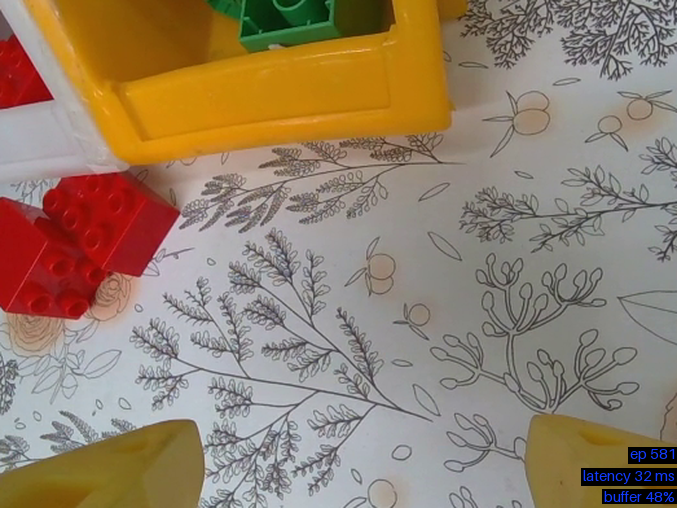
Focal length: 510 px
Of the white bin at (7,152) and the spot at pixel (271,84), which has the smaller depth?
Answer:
spot at pixel (271,84)
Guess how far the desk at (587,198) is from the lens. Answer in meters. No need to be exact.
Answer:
0.14
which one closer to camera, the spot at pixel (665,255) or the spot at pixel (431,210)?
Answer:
spot at pixel (665,255)
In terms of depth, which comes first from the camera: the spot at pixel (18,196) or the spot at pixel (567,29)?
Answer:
spot at pixel (567,29)
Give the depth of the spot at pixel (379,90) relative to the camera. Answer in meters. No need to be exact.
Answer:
0.14
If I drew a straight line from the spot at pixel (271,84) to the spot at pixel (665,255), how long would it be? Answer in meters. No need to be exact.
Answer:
0.12
